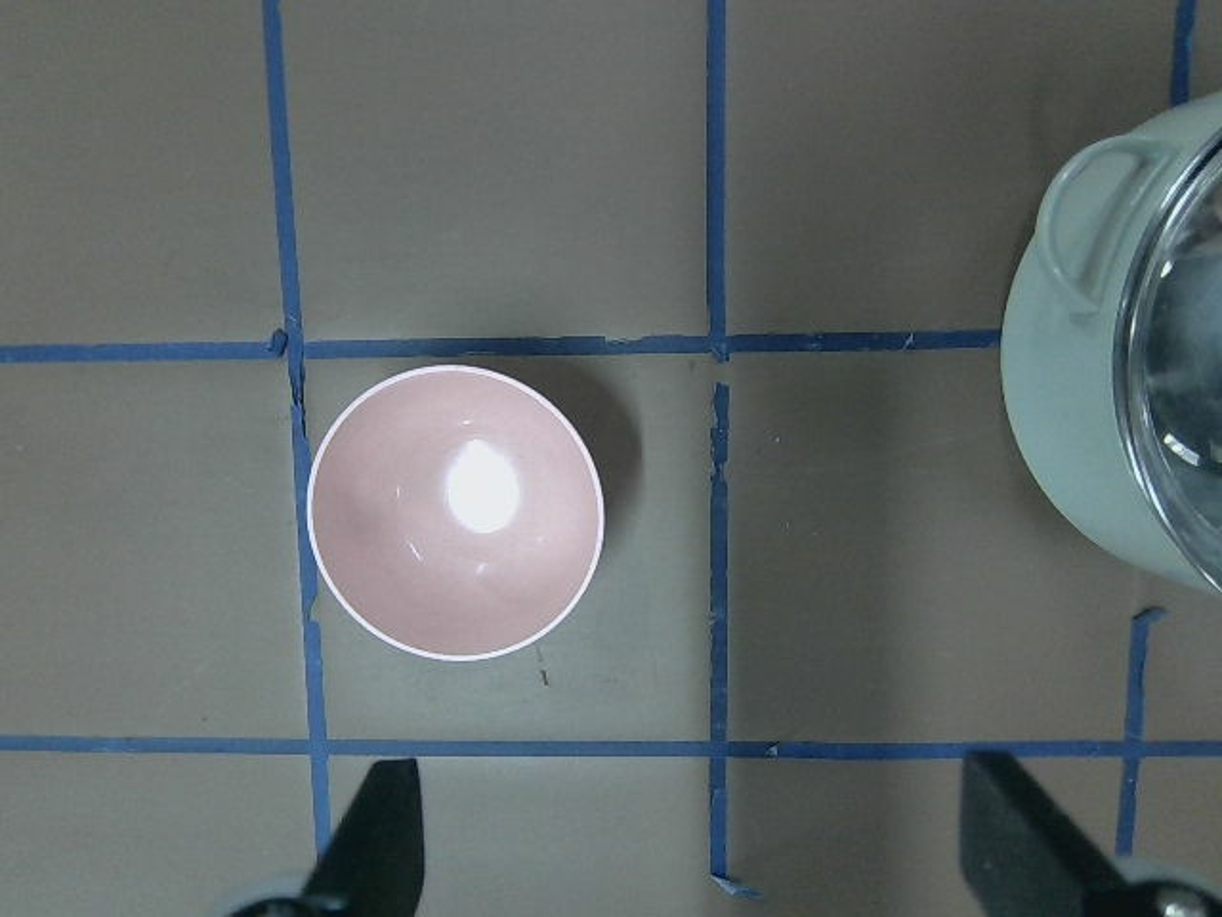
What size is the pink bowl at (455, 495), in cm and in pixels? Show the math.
Physical size ≈ 15.4 cm
Opposite edges: (455, 365), (455, 660)
Size in pixels = 660 - 365 = 295 px
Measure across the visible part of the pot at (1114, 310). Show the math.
Physical size ≈ 19.4 cm
Opposite edges: (1111, 138), (1111, 551)
Size in pixels = 551 - 138 = 413 px
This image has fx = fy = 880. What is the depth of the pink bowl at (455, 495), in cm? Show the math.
Distance = focal length · physical size / size in pixels = 880 · 15.4 / 295 = 45.9 cm
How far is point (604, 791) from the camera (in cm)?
52.9
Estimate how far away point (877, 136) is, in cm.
47.0
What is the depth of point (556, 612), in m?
0.454
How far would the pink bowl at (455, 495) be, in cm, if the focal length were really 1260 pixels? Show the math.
Distance = focal length · physical size / size in pixels = 1260 · 15.4 / 295 = 65.8 cm
